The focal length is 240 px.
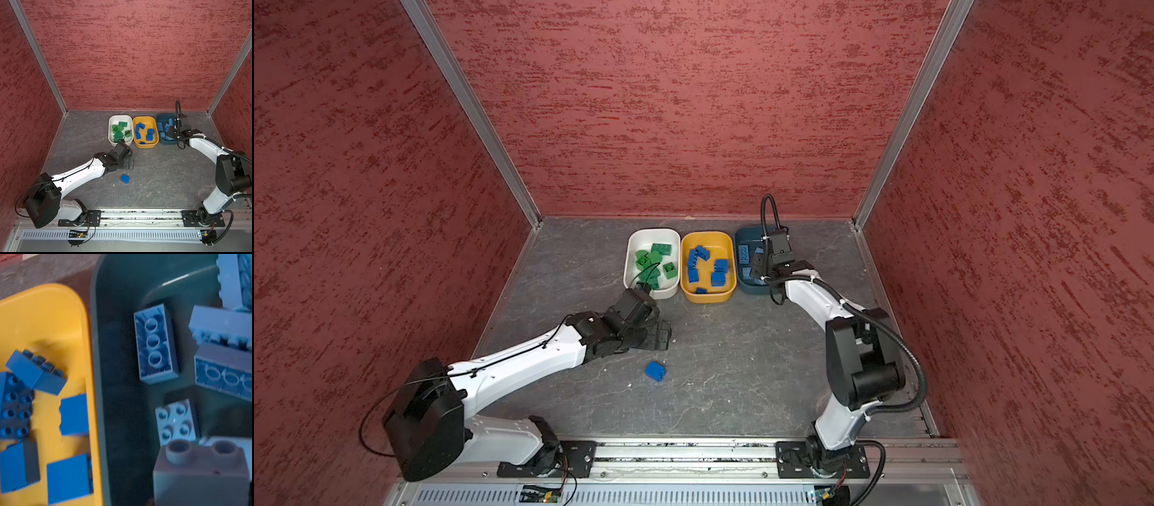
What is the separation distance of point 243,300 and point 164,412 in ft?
0.36

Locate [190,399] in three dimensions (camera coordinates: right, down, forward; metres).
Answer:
(0.060, 0.017, 0.210)

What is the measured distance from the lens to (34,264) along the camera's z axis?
0.37 meters

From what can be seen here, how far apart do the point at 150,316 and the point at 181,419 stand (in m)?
0.10

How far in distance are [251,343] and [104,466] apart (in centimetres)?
13.7

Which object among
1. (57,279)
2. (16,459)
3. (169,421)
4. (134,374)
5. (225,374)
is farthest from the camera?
(57,279)

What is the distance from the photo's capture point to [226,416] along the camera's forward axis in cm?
19.0

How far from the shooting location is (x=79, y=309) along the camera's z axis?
0.700 ft

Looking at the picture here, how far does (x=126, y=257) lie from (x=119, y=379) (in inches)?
4.08

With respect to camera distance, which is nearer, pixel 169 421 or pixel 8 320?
pixel 169 421

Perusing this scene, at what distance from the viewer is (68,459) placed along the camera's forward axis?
223mm

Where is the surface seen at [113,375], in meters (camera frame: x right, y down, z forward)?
(-0.007, -0.003, 0.199)

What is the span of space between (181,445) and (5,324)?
25.1 centimetres

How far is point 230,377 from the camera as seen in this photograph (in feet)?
0.58

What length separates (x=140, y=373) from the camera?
0.22 m

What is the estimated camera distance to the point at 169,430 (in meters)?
0.19

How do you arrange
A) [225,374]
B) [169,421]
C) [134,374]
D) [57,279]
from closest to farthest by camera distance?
1. [225,374]
2. [169,421]
3. [134,374]
4. [57,279]

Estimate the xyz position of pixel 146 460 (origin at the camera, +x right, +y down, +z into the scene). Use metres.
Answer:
(0.019, 0.064, 0.203)

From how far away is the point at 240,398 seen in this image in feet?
0.61

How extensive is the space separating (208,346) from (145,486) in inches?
4.60

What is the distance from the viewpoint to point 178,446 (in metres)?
0.08

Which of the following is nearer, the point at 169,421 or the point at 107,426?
the point at 107,426

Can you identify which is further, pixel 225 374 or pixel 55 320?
pixel 55 320
